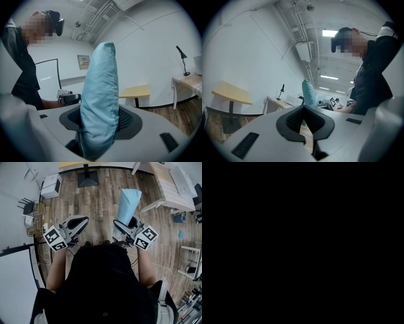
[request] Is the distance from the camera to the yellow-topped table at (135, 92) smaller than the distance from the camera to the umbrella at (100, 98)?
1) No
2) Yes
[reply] 1) No
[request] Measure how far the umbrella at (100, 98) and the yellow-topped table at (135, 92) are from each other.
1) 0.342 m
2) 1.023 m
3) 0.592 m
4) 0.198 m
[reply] 2) 1.023 m
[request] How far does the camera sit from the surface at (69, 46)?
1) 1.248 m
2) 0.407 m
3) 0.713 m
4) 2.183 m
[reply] 1) 1.248 m
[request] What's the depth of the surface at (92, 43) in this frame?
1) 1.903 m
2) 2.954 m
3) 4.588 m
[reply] 1) 1.903 m
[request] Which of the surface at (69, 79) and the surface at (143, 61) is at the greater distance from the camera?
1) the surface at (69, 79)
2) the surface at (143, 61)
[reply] 1) the surface at (69, 79)
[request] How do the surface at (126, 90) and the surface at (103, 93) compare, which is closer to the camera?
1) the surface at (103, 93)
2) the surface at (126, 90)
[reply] 1) the surface at (103, 93)
